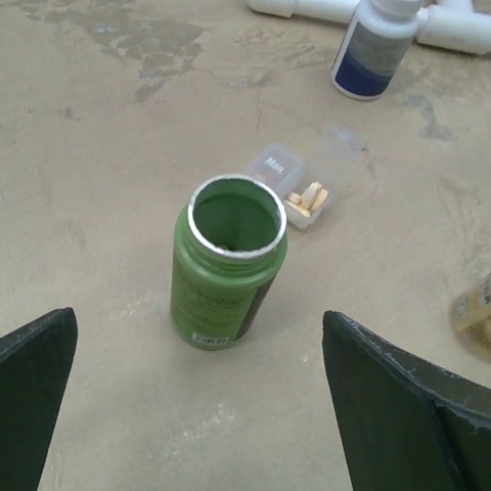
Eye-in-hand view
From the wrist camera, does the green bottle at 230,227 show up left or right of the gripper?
Pretty sure it's right.
